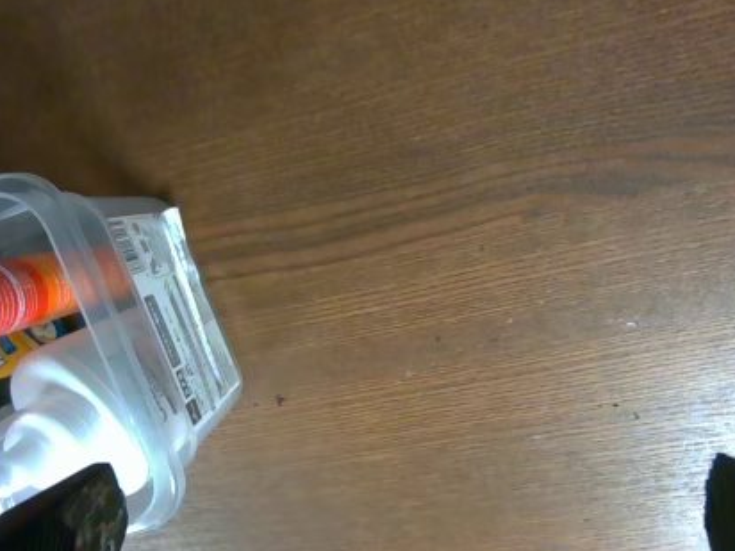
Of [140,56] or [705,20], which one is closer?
[705,20]

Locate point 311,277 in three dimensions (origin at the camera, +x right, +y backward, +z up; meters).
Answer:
(-0.027, -0.288, -0.001)

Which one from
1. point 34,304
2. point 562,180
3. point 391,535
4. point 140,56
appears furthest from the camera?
point 391,535

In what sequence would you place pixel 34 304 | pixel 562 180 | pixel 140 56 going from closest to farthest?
pixel 34 304 → pixel 562 180 → pixel 140 56

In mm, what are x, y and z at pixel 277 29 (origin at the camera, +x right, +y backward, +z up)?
(-41, -269, 113)

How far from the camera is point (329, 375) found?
29.5cm

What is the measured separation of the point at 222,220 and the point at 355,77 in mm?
95

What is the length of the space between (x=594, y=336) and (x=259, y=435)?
179mm

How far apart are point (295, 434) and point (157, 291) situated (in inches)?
4.31

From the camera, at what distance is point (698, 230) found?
0.831 ft

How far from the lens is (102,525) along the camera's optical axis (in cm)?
8.9

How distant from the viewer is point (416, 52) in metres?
0.261

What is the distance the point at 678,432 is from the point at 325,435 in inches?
6.89

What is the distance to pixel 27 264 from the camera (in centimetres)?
22.5

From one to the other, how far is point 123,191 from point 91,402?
13.0 centimetres

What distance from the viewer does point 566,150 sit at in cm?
25.7

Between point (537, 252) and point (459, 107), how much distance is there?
0.248 feet

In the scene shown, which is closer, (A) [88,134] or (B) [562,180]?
(B) [562,180]

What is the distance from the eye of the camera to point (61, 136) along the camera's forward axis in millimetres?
296

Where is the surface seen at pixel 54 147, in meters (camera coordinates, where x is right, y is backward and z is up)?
(-0.157, -0.298, 0.065)

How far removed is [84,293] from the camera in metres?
0.197

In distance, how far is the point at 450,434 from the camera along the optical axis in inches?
11.44

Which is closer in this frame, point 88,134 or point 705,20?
point 705,20
